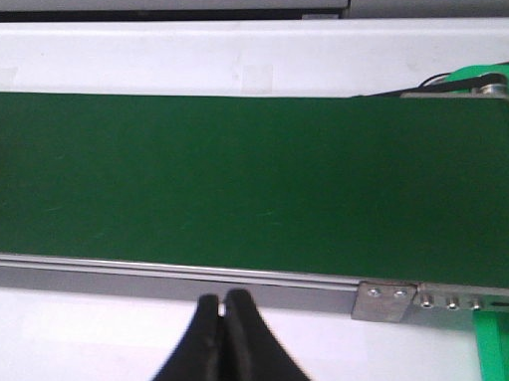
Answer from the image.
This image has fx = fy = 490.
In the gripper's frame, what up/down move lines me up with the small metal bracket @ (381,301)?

4.0 in down

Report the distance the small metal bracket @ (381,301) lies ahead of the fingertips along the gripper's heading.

6.6 in

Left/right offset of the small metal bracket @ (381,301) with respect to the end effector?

3.9 in right

